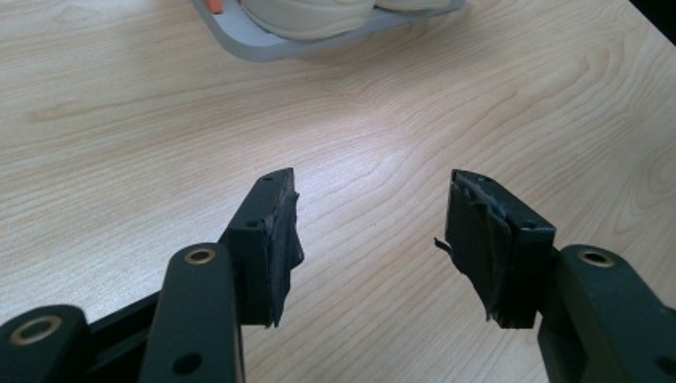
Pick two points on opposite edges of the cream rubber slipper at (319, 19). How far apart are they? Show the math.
True size ≈ 7.0 cm
Opposite edges: (252, 19), (367, 19)
Size in the image = 367 − 252 = 115 px
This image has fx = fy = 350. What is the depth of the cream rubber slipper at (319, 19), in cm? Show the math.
Distance from the camera = focal length × true size ÷ size in the image = 350 × 7.0 ÷ 115 = 21.3 cm
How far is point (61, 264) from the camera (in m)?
0.137
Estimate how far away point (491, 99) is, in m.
0.271
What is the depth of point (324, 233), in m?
0.178
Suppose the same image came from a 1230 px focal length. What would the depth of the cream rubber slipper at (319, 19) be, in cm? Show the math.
Distance from the camera = focal length × true size ÷ size in the image = 1230 × 7.0 ÷ 115 = 74.9 cm
